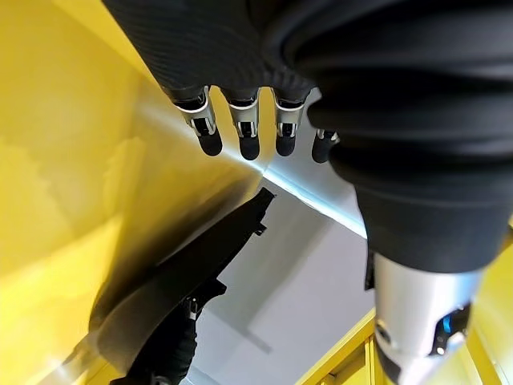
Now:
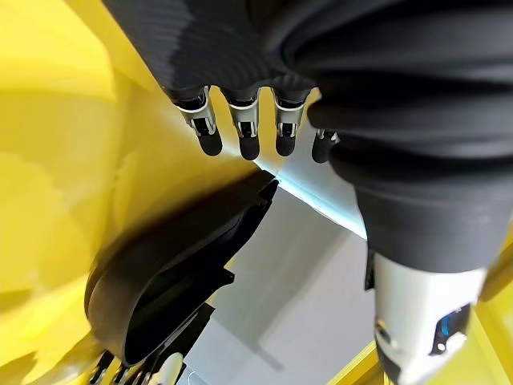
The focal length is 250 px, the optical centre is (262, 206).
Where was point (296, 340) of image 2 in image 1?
[284, 323]
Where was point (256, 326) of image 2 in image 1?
[246, 312]
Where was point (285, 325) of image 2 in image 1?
[274, 310]
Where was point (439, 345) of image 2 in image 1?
on the gripper
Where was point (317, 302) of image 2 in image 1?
[304, 288]
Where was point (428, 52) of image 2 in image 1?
on the gripper
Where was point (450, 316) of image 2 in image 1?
on the gripper
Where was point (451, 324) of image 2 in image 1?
on the gripper
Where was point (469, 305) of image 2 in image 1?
on the gripper
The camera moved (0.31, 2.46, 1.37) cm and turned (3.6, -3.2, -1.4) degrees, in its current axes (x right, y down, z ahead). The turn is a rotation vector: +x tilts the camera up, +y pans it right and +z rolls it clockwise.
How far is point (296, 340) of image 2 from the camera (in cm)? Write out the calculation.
Same point in image 1: (284, 323)
Lens distortion: small
Without the rotation = (284, 323) rotated by (-3.6, 3.2, 1.4) degrees = (296, 344)
Shift in y = 344 - 340 = 4 px, too small to triangulate
Estimated depth ~ 87.1 cm
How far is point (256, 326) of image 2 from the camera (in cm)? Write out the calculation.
Same point in image 1: (246, 312)
Lens distortion: small
Without the rotation = (246, 312) rotated by (-3.6, 3.2, 1.4) degrees = (257, 331)
Shift in y = 331 - 326 = 5 px, too small to triangulate
Estimated depth ~ 88.2 cm
